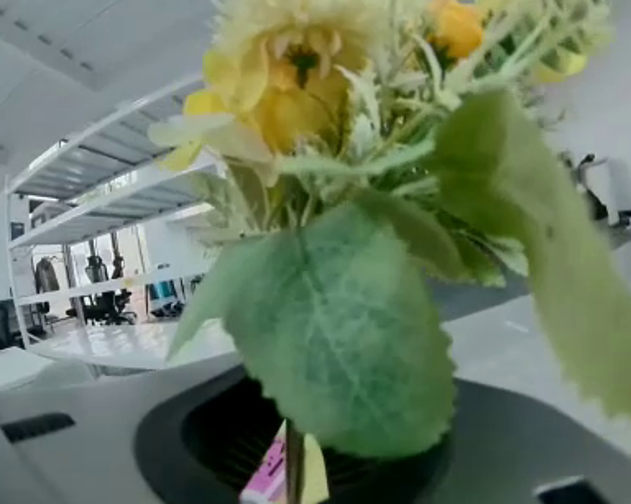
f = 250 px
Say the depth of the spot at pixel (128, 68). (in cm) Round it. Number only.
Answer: 138
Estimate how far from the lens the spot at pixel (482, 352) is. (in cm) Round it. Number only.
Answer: 151
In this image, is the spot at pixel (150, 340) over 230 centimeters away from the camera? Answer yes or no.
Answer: no
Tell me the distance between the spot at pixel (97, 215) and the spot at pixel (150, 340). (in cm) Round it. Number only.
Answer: 82
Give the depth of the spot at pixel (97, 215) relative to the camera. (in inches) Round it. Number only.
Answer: 45
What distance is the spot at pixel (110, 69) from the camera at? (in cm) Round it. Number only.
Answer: 138
